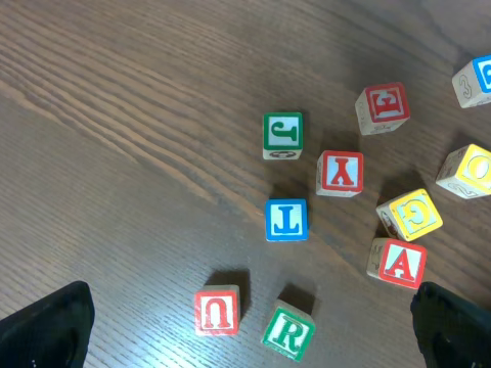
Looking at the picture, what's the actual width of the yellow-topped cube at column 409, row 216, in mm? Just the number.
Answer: 37
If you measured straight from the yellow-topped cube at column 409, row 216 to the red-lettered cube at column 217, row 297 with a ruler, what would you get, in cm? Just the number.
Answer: 15.0
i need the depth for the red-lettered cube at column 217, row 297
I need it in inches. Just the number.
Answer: 9.3
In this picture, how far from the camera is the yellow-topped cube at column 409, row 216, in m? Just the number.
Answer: 0.239
